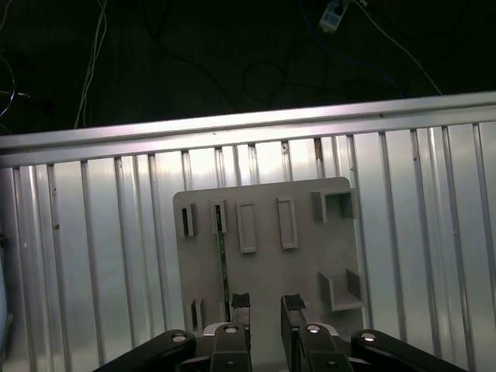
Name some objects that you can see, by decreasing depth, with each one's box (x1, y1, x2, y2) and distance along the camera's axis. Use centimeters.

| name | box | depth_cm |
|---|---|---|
| white power strip | [319, 0, 350, 33] | 119.2 |
| gray plastic fixture plate | [174, 177, 363, 370] | 34.6 |

